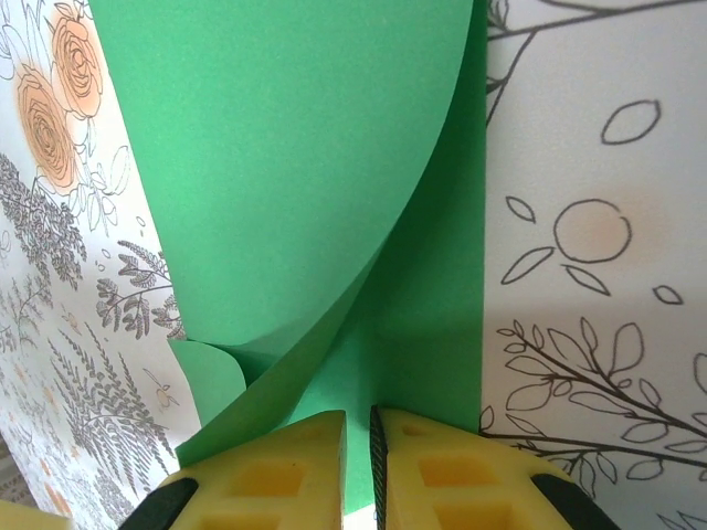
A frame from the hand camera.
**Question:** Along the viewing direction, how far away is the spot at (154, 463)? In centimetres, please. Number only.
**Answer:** 19.6

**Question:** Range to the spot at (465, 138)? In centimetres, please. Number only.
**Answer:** 6.2

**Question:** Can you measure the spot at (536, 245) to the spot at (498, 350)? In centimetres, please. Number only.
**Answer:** 1.9

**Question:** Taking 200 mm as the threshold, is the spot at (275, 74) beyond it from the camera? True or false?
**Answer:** False.

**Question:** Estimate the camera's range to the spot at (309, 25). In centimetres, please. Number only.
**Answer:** 7.1

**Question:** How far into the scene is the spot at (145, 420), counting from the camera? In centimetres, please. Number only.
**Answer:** 18.5

